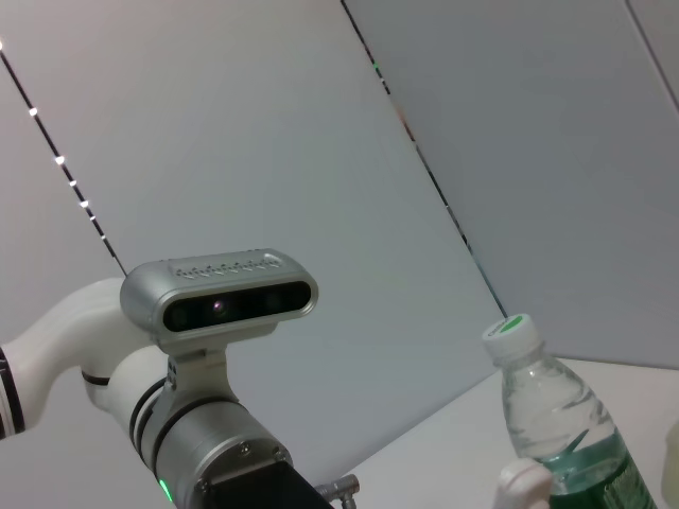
### farther from camera: point (601,129) than point (332,323)? Reply YES or NO.
NO

### Where along the depth axis is point (581,195), counting from the camera? Report lengths in cm. Roughly is fine.
Point (581,195) has a depth from the camera of 62 centimetres.

### please estimate depth for point (621,305)
Report lengths in cm. Roughly is fine.
In this image, the depth of point (621,305) is roughly 65 centimetres.

### Compare the depth of point (520,97) and point (81,181); which is closer to the camera?
When point (520,97) and point (81,181) are compared by distance to the camera, the closer is point (520,97).

### Could you estimate how far point (10,469) is from the camera? Report lengths in cm. Roughly is fine.
Measured from the camera, point (10,469) is 71 centimetres away.

